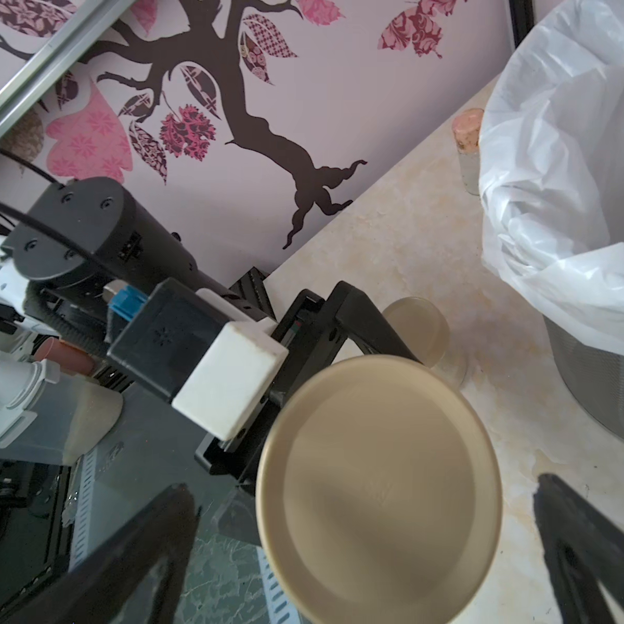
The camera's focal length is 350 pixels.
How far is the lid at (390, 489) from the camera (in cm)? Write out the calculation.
True size ~ 7.9 cm
Edges: (256, 489), (501, 489)
Size in pixels = 501 - 256 = 245 px
Distance from the camera = focal length * true size / size in pixels = 350 * 7.9 / 245 = 11.3 cm
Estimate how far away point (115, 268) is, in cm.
17.3
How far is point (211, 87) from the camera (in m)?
0.569
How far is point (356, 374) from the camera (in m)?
0.123
